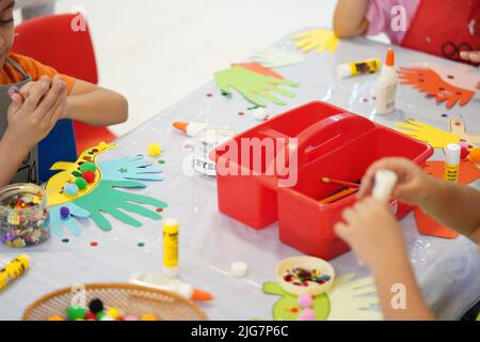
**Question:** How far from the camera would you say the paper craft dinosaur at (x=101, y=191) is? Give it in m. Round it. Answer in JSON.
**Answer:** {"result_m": 1.6}

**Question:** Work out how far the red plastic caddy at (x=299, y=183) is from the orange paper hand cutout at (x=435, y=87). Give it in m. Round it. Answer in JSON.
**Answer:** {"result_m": 0.5}

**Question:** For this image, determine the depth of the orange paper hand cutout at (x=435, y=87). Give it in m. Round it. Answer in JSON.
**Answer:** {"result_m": 1.9}

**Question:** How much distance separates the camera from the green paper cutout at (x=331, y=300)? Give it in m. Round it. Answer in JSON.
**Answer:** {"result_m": 1.4}

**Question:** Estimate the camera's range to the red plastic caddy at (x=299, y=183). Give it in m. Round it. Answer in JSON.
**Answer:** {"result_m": 1.5}

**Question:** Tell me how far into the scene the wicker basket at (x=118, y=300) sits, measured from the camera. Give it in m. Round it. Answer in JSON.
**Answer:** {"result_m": 1.3}

